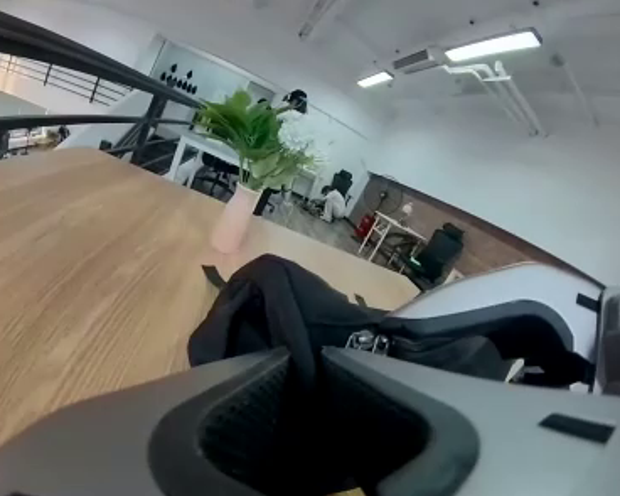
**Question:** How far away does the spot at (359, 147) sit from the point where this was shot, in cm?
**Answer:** 555

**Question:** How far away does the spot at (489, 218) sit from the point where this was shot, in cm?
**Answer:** 295

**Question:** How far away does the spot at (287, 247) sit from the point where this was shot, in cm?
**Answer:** 63

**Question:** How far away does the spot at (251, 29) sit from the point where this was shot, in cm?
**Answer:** 423

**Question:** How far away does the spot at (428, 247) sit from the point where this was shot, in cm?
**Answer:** 354

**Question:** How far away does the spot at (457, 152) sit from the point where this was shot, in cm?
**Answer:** 359

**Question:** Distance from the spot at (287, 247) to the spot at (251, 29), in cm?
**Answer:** 598

